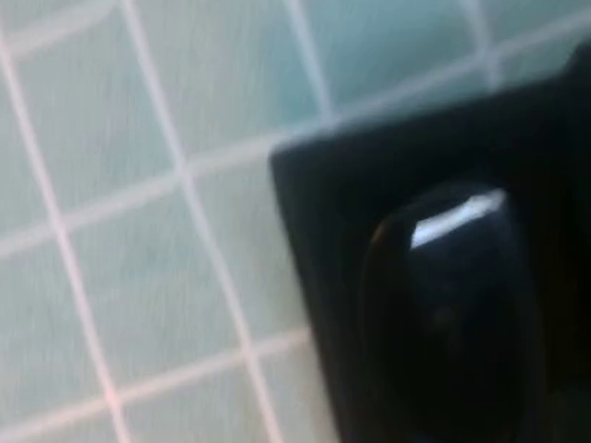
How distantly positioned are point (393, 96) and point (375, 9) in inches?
0.88

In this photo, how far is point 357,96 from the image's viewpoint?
0.743 feet

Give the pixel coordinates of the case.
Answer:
[332, 212]

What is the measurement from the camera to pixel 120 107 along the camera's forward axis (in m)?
0.235

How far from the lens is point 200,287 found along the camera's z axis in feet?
0.755

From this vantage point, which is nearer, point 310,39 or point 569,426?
point 569,426

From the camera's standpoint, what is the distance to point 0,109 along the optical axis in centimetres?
24.0

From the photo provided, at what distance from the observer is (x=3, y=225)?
0.239 metres

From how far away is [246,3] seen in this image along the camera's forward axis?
23.1cm

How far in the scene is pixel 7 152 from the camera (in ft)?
0.785

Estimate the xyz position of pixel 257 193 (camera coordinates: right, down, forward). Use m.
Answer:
(-0.010, -0.007, 0.230)

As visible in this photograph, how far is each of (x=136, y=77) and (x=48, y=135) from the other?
29 mm

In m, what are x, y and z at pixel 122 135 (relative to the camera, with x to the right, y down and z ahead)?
(-0.046, -0.023, 0.234)

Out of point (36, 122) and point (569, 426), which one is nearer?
point (569, 426)

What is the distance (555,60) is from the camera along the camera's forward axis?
0.220 meters

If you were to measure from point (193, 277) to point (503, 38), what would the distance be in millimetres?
98

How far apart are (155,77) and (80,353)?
0.250 feet
